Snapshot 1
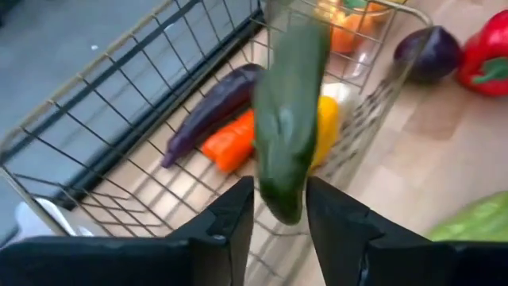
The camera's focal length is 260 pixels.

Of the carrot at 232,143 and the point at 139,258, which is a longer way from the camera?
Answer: The carrot at 232,143.
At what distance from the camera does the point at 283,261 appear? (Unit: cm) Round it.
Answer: About 25 cm.
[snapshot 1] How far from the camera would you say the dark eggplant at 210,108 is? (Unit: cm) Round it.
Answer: About 29 cm.
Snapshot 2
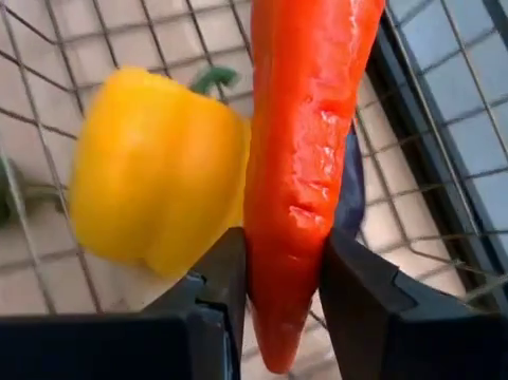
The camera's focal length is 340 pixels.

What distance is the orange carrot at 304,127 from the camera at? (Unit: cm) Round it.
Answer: About 9 cm.
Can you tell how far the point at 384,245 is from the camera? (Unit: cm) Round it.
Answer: About 21 cm.
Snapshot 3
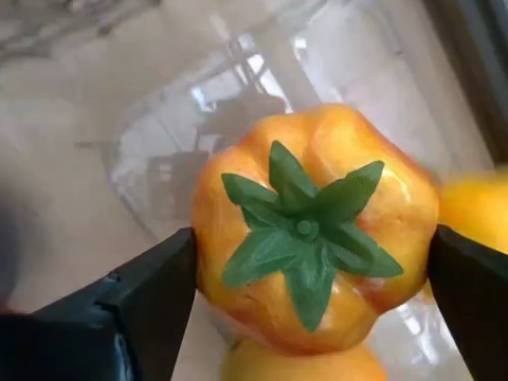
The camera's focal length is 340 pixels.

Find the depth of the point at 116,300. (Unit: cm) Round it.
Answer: About 6 cm.
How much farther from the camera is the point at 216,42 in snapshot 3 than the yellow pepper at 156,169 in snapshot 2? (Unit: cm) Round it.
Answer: 4 cm.
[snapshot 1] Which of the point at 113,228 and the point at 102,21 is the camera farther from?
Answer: The point at 102,21.
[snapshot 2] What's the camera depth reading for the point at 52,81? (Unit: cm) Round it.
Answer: About 18 cm.
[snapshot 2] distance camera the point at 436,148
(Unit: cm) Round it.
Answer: About 21 cm.
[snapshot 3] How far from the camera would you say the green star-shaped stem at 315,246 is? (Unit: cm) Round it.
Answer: About 9 cm.
